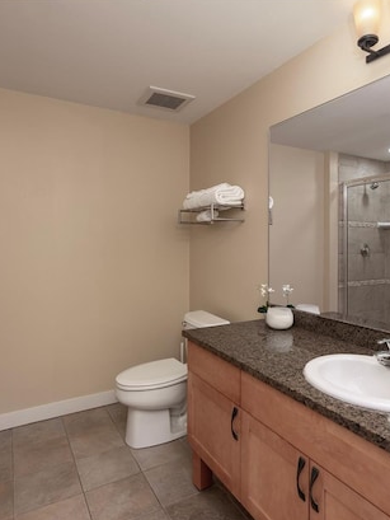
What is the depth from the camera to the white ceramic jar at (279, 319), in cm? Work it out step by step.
Edges: (265, 318), (293, 318)
Physical size across the view ≈ 16.3 cm
Size in the image = 293 − 265 = 28 px
Focal length ≈ 330 px
Depth = focal length × physical size ÷ size in the image = 330 × 16.3 ÷ 28 = 192.1 cm
